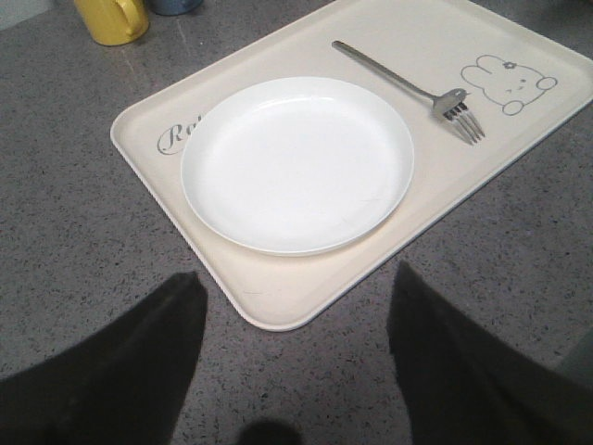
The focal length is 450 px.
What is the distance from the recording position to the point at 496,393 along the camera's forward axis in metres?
0.071

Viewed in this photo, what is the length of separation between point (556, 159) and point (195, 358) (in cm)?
34.6

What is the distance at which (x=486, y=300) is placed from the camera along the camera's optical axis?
0.977 feet

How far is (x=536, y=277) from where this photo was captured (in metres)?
0.305

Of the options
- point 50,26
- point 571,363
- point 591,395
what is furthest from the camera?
point 50,26

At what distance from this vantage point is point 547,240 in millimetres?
320

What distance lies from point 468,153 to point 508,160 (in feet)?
0.098

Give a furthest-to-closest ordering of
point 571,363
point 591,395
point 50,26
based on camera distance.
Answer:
point 50,26
point 571,363
point 591,395

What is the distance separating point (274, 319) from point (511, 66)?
1.065ft

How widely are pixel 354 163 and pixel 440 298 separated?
0.911ft

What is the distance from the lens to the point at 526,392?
6.9 cm

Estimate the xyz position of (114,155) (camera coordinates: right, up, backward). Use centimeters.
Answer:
(-16.3, 4.2, -40.8)

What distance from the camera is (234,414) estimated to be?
27.0cm

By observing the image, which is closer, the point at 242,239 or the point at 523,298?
the point at 523,298

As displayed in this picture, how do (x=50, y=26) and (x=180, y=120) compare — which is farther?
(x=50, y=26)

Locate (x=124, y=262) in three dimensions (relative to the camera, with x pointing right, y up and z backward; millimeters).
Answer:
(-128, -45, -339)

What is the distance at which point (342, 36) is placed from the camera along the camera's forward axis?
1.589ft

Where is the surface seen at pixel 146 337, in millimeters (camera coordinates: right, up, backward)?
(-28, -26, -86)

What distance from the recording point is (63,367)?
0.073 metres

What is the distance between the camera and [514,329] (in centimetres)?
28.6

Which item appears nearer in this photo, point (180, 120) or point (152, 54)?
point (180, 120)

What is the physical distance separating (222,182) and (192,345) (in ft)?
0.892

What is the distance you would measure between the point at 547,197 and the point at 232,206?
23.8 centimetres
